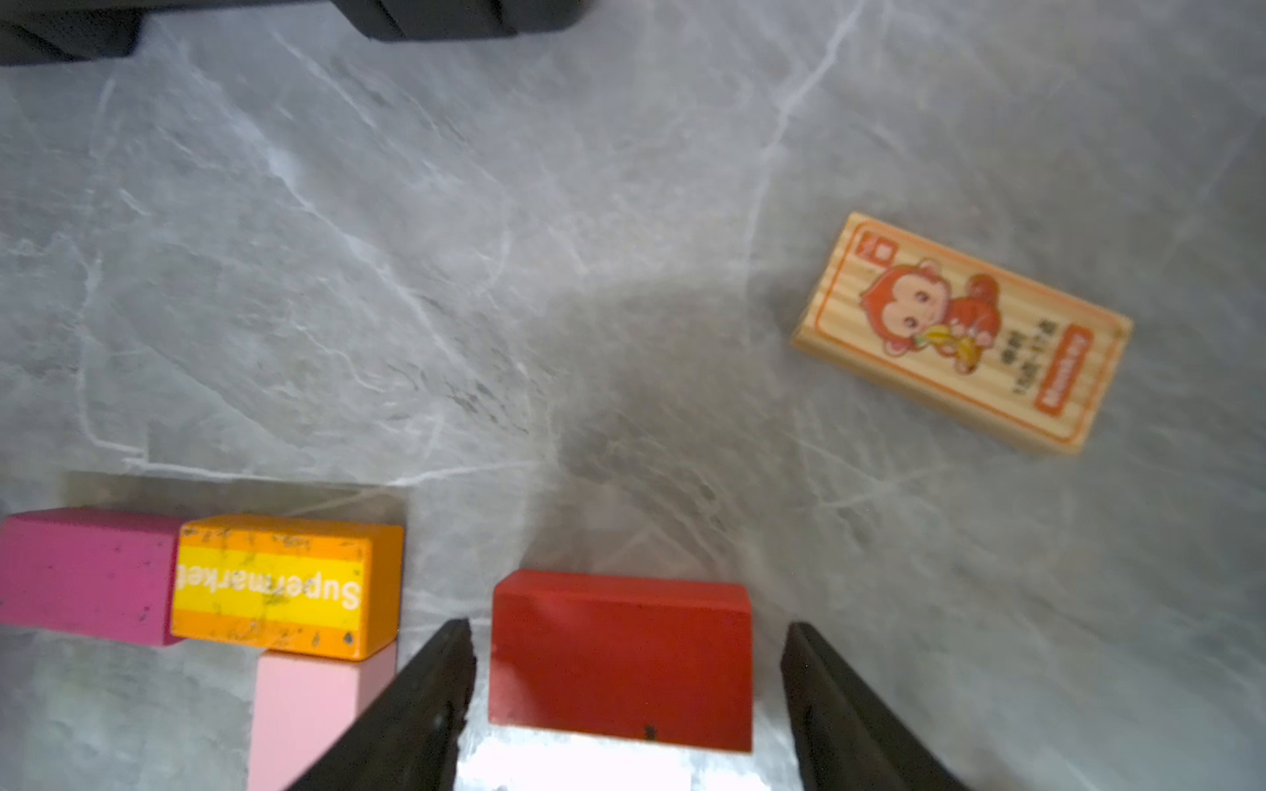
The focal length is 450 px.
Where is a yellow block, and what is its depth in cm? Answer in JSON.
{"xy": [279, 583], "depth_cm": 11.4}
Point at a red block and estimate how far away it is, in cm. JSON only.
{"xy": [617, 654], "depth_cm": 10.1}
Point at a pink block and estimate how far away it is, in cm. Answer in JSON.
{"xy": [107, 575], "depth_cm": 12.2}
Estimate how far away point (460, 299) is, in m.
0.129
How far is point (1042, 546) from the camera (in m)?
0.102
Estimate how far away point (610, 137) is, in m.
0.127
